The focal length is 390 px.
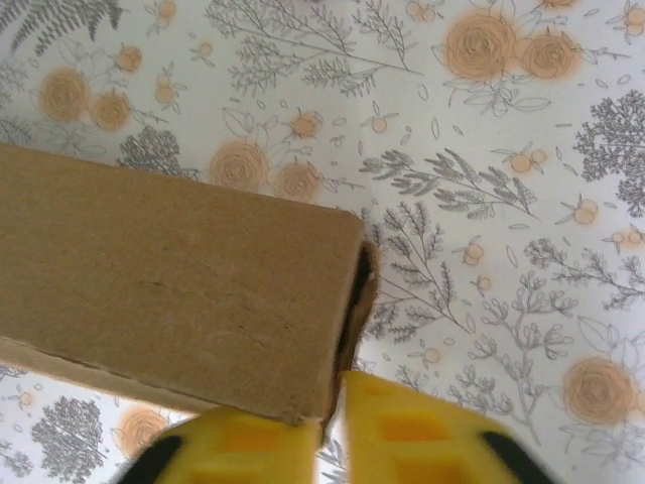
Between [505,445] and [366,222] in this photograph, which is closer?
[505,445]

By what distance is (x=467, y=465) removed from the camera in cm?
5.6

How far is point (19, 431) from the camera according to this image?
285mm

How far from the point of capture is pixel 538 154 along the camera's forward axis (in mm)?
237

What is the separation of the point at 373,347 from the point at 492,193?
0.396 ft

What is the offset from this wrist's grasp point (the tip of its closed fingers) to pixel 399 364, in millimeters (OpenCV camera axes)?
(45, 41, 153)

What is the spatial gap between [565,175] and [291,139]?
0.561ft

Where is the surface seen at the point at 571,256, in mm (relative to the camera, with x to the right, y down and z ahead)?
(147, 9, 233)

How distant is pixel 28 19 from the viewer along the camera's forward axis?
0.291 meters

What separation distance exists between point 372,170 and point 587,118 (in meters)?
0.131

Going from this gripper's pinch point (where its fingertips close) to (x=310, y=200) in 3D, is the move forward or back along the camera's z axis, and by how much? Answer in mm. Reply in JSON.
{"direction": "forward", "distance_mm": 164}

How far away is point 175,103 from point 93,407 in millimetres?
223

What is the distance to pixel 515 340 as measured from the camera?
237 millimetres

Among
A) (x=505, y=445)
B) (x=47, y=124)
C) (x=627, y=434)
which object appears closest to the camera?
(x=505, y=445)

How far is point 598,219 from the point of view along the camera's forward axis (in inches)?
9.10

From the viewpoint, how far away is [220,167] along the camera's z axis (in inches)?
10.49

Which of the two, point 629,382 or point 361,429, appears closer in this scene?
point 361,429

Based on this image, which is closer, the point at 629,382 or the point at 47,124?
the point at 629,382

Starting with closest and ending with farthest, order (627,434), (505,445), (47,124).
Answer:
1. (505,445)
2. (627,434)
3. (47,124)

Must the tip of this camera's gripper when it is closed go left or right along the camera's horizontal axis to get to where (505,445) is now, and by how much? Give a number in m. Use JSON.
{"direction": "right", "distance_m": 0.027}

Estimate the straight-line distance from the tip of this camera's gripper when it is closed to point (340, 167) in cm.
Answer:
18.2

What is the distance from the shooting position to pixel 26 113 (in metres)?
0.290

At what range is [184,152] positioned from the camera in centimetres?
27.1

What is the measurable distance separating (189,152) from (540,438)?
0.288m

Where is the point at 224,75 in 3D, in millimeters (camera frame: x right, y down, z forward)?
(-69, -114, 268)

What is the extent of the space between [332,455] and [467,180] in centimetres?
19.4

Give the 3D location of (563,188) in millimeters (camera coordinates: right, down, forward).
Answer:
(143, -32, 234)
